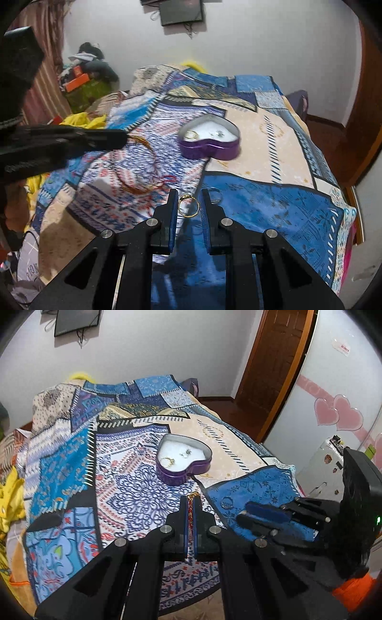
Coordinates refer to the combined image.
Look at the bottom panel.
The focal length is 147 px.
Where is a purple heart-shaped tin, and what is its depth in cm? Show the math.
Location: (184, 461)
Edge pixels: (156, 457), (209, 466)
Span in pixels = √((209 − 156)² + (466 − 457)²) = 54 px
Actual span ≈ 9.6 cm
Distance from the camera = focal length × actual span ÷ span in pixels = 147 × 9.6 ÷ 54 = 26.1 cm
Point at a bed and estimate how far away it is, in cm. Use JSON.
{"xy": [72, 458], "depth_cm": 20.3}
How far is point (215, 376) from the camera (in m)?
1.696
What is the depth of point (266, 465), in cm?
30.0
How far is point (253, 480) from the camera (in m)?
0.255
